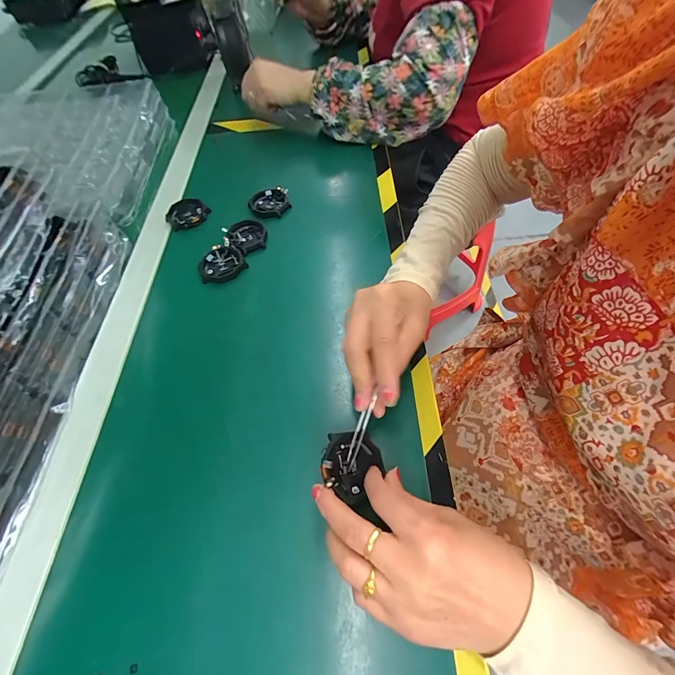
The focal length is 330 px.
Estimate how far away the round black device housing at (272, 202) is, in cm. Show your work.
Endpoints: (247, 204), (291, 204)
True span ≈ 5.7 cm
Apparent span = 291 - 247 = 44 px
Distance = focal length * true span / apparent span = 330 * 5.7 / 44 = 42.8 cm
